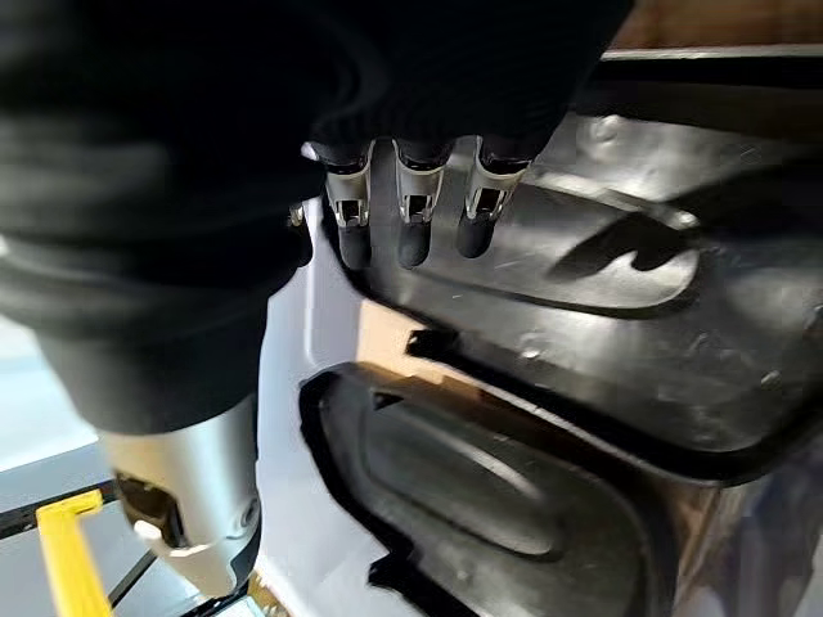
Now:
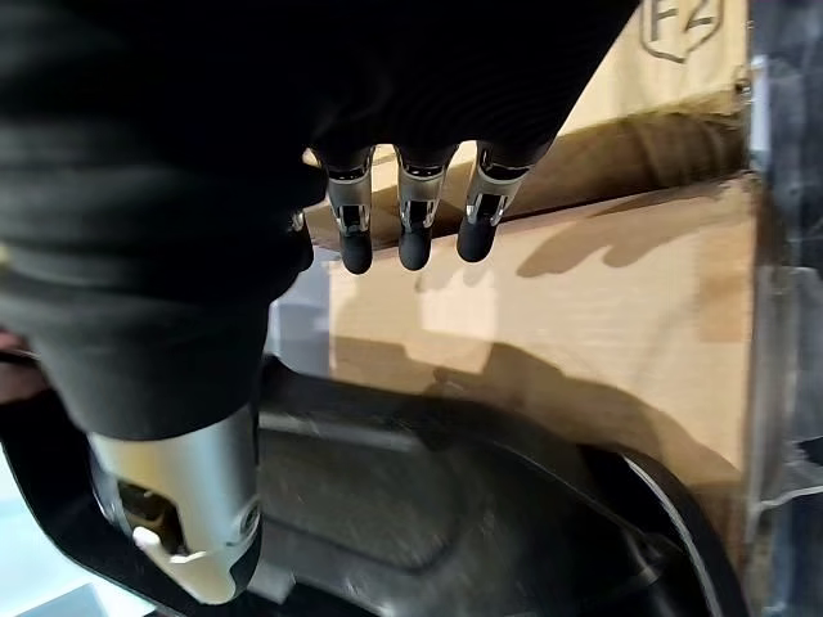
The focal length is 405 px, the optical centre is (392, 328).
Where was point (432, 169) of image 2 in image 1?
on the gripper
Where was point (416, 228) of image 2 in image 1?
on the gripper
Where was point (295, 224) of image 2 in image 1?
on the gripper
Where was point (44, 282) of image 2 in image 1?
on the gripper
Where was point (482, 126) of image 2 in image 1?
on the gripper
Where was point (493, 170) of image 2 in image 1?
on the gripper
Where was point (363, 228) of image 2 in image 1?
on the gripper
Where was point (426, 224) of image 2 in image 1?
on the gripper
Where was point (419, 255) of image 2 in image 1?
on the gripper
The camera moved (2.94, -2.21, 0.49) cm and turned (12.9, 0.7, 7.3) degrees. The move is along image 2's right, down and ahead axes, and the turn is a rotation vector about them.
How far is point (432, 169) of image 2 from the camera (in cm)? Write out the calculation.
Match in image 1: it moves with the camera, so can't triangulate
Estimated depth ≈ 12.5 cm
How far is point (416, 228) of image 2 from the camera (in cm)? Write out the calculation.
Match in image 1: it moves with the camera, so can't triangulate
Estimated depth ≈ 16.1 cm
